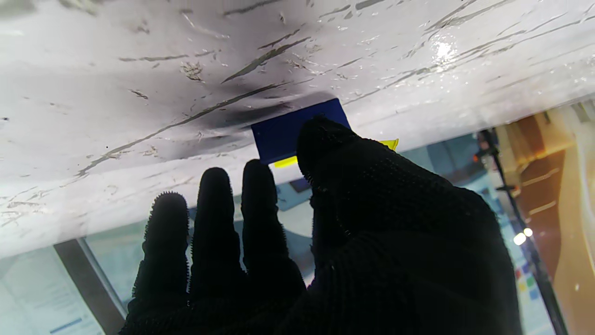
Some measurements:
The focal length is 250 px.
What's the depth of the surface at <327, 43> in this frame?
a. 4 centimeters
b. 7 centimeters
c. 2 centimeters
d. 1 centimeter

b

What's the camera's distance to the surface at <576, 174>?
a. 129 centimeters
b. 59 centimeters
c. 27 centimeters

a

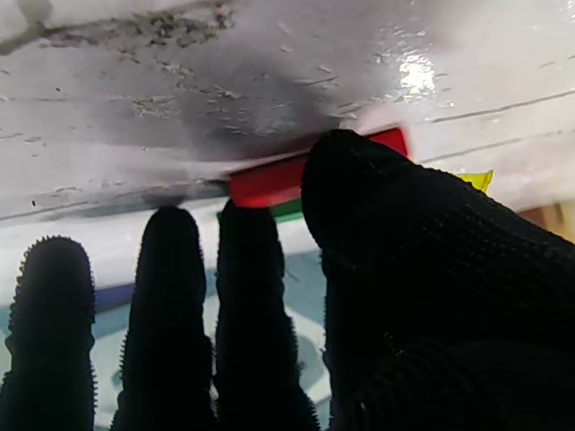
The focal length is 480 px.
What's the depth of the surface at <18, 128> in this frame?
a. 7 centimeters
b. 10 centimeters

a

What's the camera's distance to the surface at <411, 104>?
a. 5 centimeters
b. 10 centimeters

b

